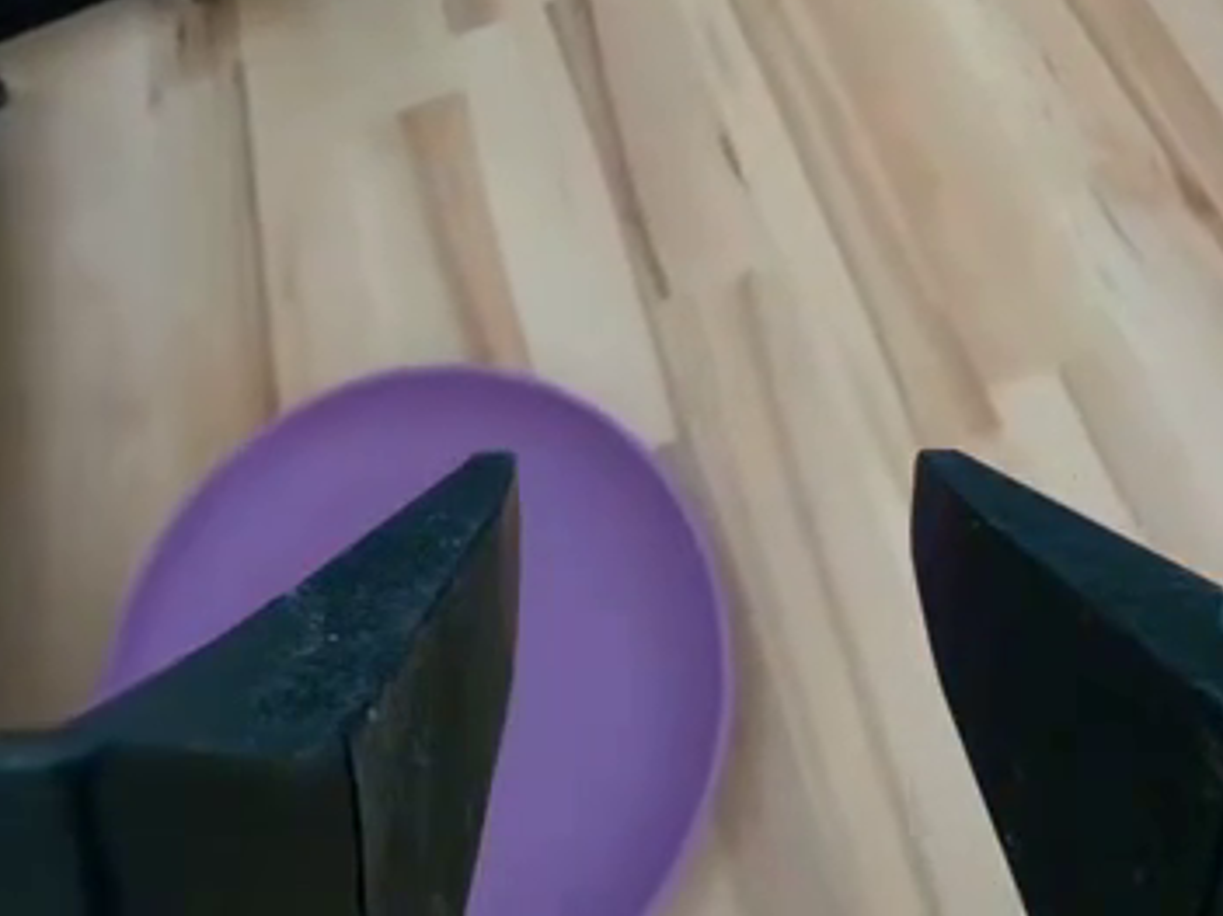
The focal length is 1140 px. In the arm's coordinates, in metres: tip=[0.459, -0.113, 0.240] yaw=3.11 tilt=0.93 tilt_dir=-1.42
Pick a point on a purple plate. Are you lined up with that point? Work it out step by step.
Purple plate: at (618, 708)
Spot straight below the gripper: (863, 811)
Offset right in the picture ≈ -0.067 m
Offset up in the picture ≈ 0.029 m
Picture right, in the arm's axes = (cos(yaw), sin(yaw)) = (cos(3.11), sin(3.11)) = (-1.000, 0.032)
Picture up, in the arm's axes = (-sin(yaw), cos(yaw)) = (-0.032, -1.000)
Move = offset right * picture right + offset up * picture up = -0.067 * (-1.000, 0.032) + 0.029 * (-0.032, -1.000) = (0.066, -0.031) m
Target = tip + move = (0.459, -0.113) + (0.066, -0.031) = (0.525, -0.144) m
Distance to move = sqrt(0.066^2 + (-0.031)^2) = 0.073 m
Lined up (within 0.02 m)? 0.073 >= 0.02, so no
